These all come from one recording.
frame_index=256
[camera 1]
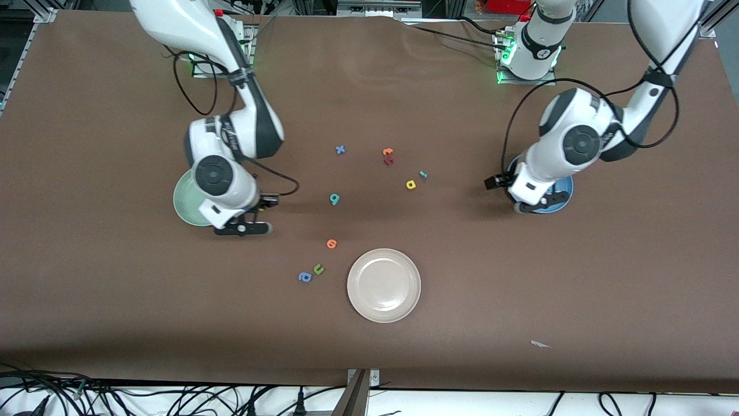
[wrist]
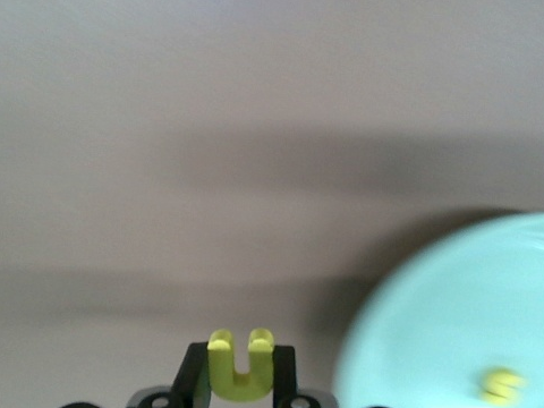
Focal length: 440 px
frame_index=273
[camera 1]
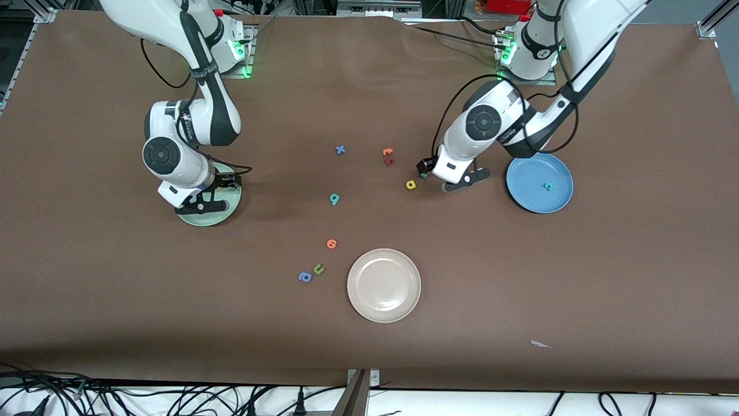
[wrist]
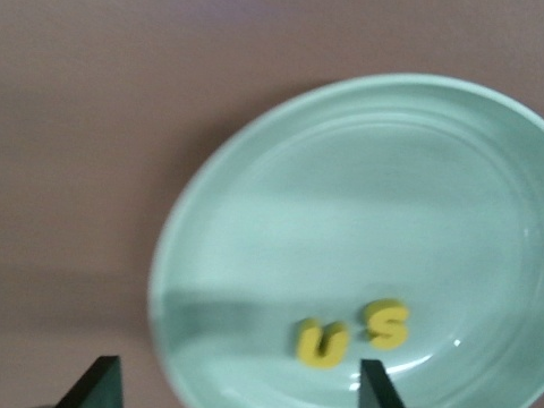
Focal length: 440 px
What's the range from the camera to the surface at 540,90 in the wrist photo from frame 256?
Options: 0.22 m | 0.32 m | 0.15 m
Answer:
0.22 m
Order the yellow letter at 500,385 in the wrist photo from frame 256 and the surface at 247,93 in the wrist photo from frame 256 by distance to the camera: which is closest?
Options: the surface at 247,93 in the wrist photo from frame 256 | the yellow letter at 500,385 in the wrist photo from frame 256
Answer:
the surface at 247,93 in the wrist photo from frame 256
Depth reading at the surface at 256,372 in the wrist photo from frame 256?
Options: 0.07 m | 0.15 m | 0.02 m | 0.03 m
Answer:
0.15 m
